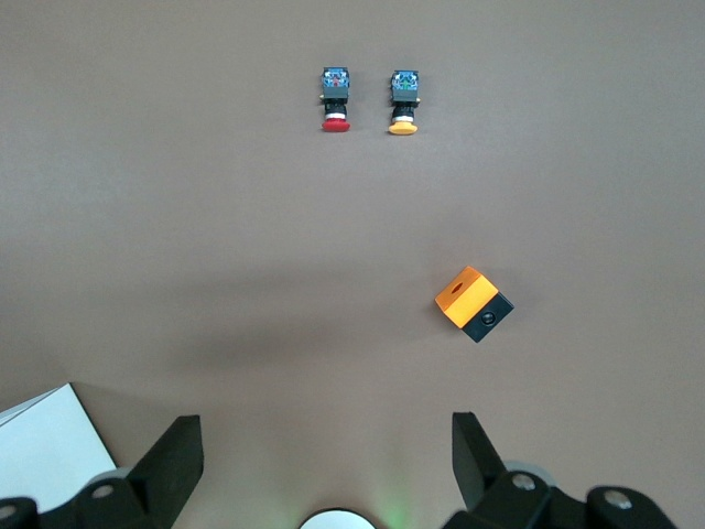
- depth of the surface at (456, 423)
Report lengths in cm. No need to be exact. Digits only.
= 15
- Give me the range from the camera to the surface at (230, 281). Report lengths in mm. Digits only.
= 644
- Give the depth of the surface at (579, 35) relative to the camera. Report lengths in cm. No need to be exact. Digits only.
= 57
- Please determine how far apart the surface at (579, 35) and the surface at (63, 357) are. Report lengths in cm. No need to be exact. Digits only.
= 90
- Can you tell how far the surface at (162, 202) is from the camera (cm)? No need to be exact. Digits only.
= 62
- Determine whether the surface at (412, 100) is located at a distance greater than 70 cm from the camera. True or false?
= false
